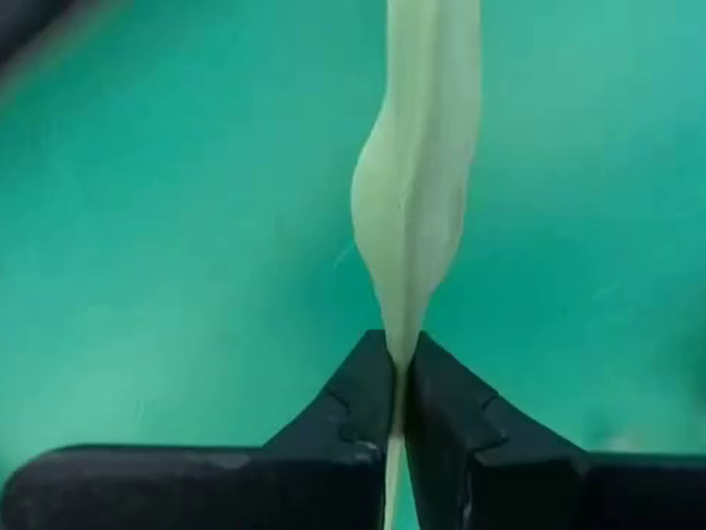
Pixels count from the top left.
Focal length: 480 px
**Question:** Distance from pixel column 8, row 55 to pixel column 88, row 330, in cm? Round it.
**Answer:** 10

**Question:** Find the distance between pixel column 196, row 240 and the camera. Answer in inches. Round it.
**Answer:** 7

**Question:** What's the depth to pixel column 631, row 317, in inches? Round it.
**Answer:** 7

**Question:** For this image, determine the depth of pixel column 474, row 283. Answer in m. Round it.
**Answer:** 0.17

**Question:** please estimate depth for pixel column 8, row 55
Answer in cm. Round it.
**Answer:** 16

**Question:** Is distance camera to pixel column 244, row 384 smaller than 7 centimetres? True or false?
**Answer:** false

